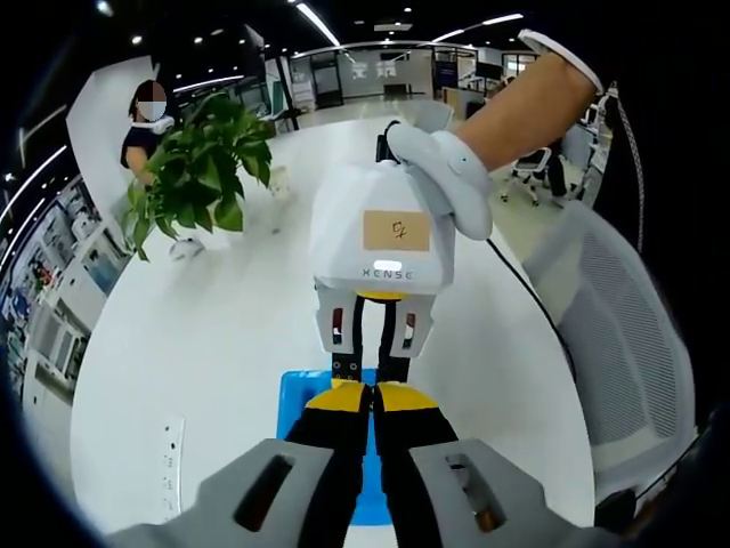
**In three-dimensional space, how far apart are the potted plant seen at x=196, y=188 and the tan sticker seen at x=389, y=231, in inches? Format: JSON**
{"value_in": 16.7}

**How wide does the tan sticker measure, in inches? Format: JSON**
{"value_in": 0.6}

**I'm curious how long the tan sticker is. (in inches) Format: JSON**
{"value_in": 1.0}

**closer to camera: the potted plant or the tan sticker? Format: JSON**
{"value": "tan sticker"}

